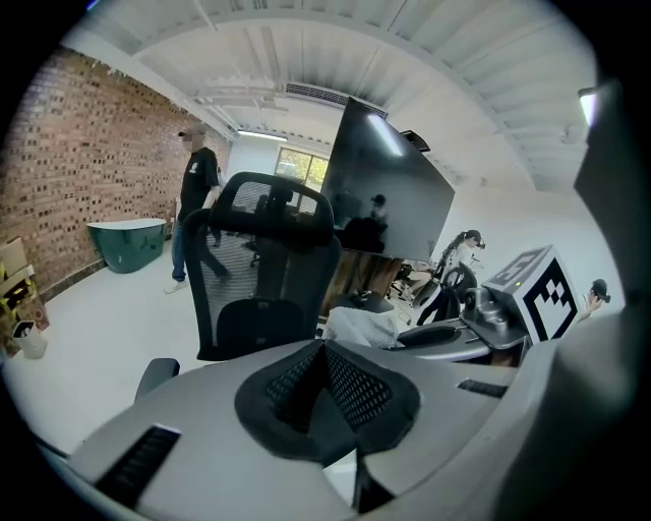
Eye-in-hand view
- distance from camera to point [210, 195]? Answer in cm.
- Maybe 110.4 cm.
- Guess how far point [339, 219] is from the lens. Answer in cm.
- It's 81.7 cm away.
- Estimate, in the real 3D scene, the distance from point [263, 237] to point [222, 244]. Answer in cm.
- About 12.2 cm.
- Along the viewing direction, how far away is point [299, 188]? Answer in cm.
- Its depth is about 43.1 cm.
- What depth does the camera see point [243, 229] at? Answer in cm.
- Somewhere near 40.3 cm.
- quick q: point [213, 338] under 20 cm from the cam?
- no
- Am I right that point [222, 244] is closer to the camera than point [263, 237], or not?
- yes
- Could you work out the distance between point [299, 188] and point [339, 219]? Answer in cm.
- They're about 41.5 cm apart.
